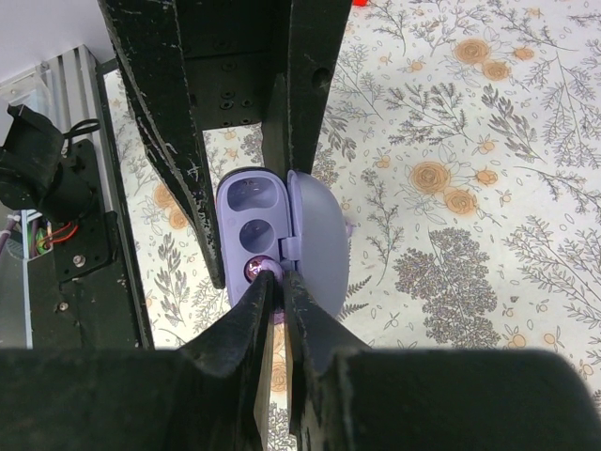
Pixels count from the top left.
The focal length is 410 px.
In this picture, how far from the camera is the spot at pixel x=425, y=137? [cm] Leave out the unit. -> 45.8
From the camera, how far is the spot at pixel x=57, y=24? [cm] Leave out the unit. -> 60.9
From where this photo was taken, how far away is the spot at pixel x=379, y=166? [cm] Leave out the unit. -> 45.4
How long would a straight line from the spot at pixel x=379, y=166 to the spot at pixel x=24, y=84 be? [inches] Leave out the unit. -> 23.0
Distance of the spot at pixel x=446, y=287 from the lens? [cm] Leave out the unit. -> 38.7
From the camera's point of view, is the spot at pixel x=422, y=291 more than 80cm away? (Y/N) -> N.
